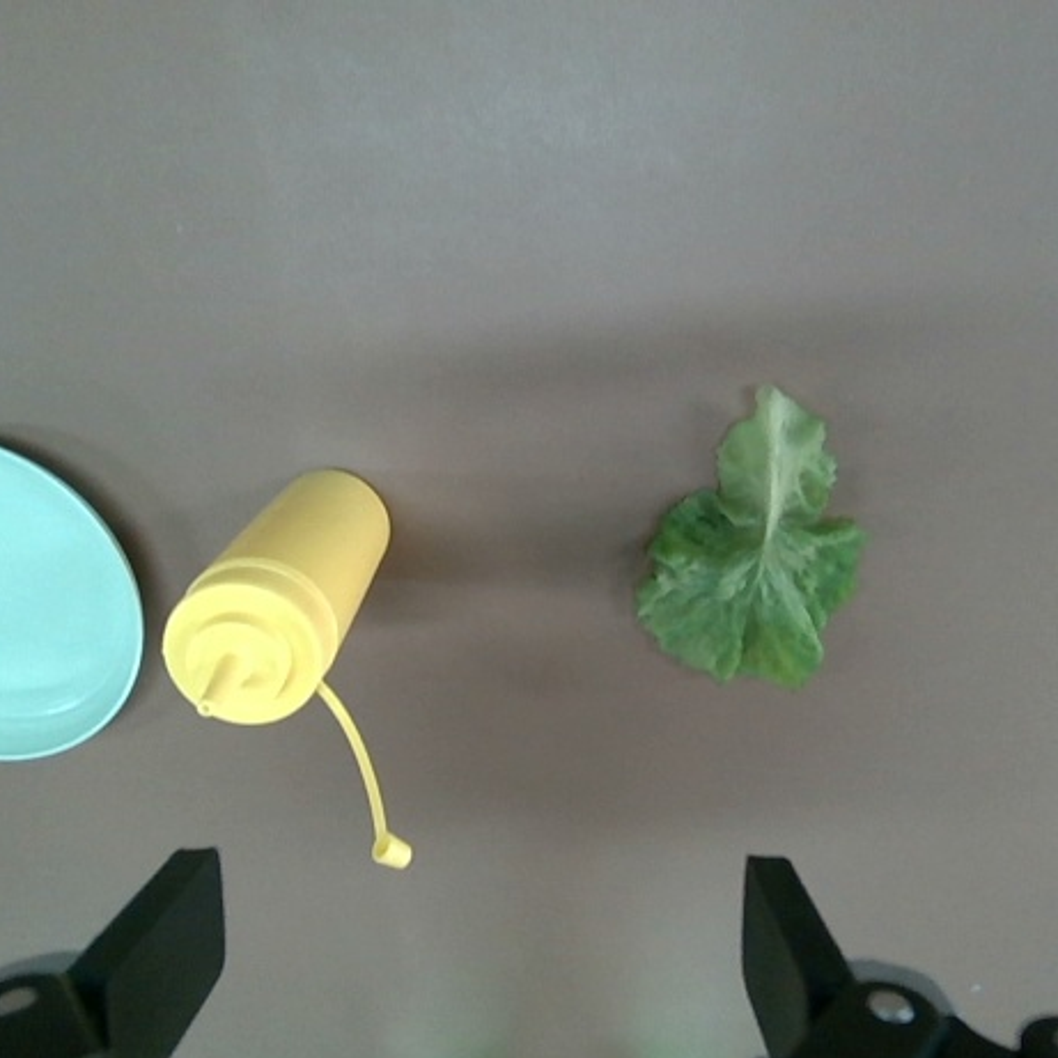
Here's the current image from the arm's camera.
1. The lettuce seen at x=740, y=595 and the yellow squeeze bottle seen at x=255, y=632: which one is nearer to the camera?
The yellow squeeze bottle
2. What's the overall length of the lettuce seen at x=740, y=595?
Around 15.3 cm
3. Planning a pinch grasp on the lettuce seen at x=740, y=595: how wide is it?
Around 10.8 cm
